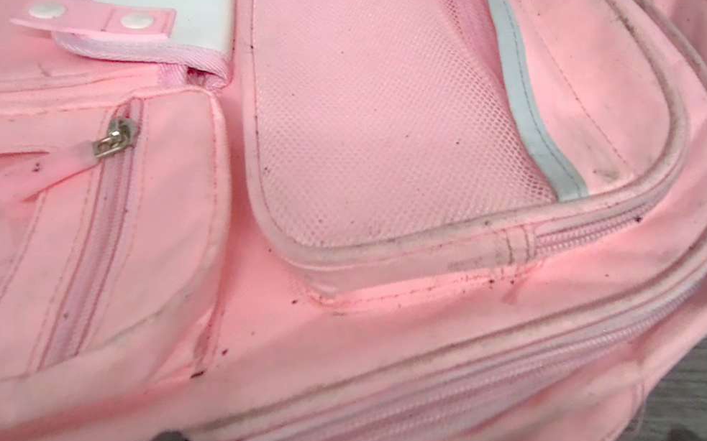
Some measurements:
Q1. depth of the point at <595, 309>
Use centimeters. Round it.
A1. The depth is 12 cm.

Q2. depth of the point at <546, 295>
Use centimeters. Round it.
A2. The depth is 12 cm.

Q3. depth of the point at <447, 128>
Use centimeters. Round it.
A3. The depth is 16 cm.

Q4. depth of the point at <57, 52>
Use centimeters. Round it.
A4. The depth is 20 cm.

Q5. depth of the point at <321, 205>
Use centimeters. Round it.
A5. The depth is 15 cm.

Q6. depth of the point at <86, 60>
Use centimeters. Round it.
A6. The depth is 19 cm.

